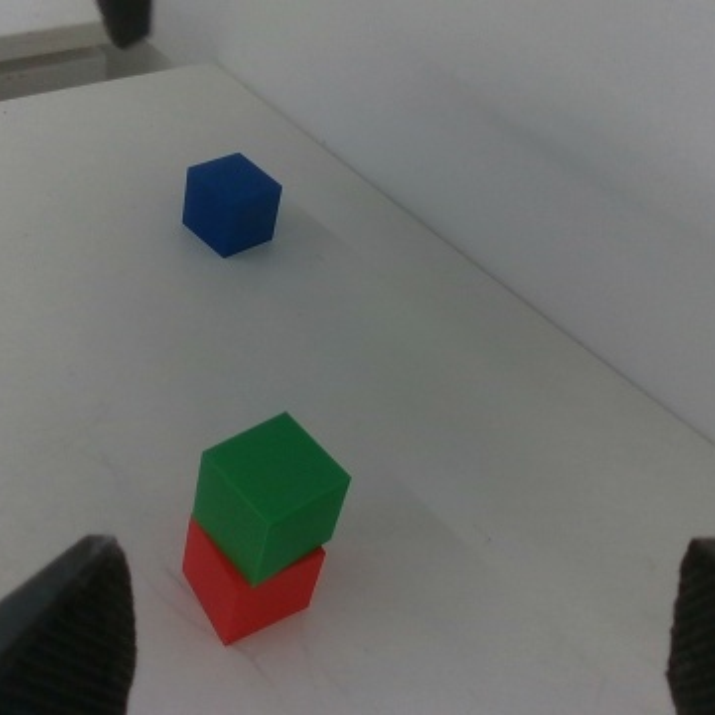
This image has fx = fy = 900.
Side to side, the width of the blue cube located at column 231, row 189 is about 70 millimetres.
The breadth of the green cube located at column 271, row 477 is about 71 millimetres.
